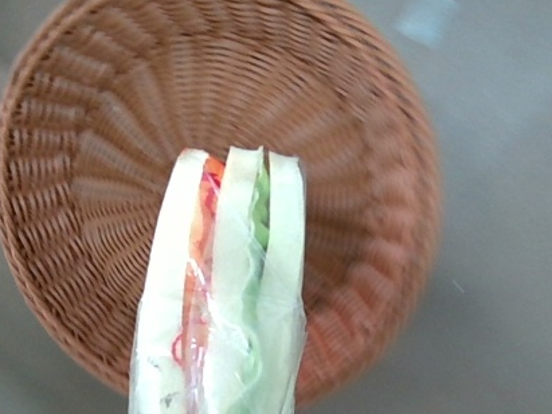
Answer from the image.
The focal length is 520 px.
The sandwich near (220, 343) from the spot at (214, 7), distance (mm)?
244 mm
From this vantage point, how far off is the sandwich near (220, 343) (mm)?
149 mm
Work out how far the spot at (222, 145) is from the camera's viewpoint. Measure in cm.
35.8 cm
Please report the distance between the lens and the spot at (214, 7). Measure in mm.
331 mm
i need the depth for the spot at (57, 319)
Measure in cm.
35.7 cm
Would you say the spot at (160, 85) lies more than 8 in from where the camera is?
yes
